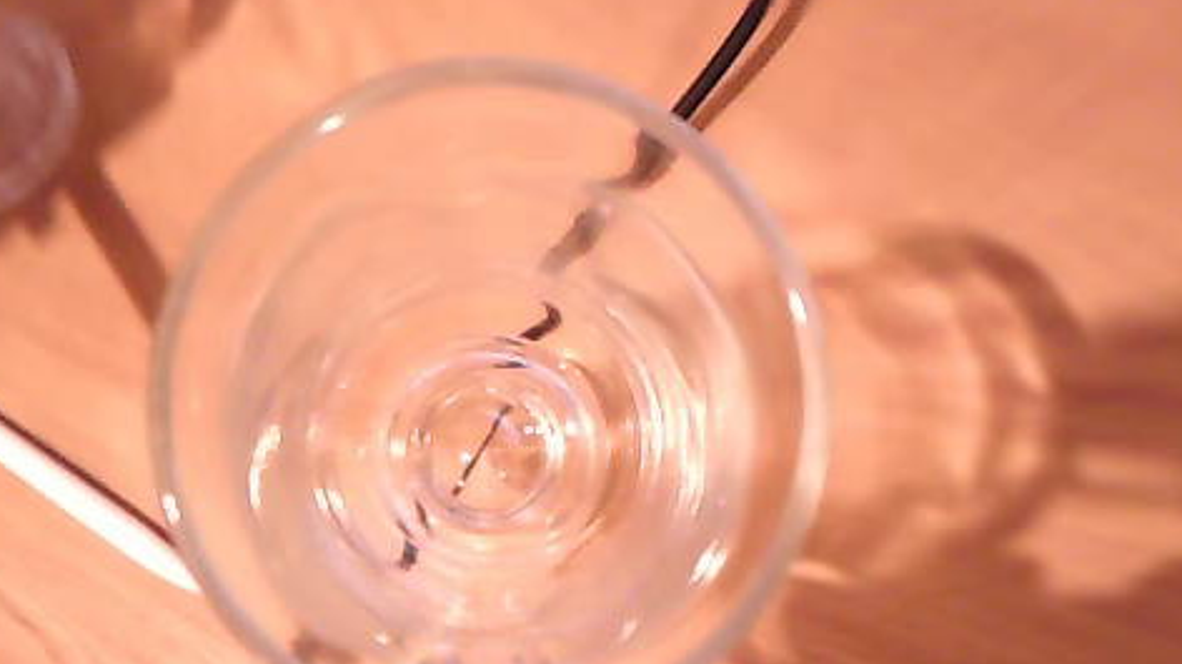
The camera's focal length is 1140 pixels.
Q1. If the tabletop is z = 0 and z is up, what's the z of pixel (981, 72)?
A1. Relative to the tabletop, the height of pixel (981, 72) is 0.000 m.

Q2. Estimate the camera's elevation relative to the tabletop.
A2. The camera is 0.242 m above the tabletop.

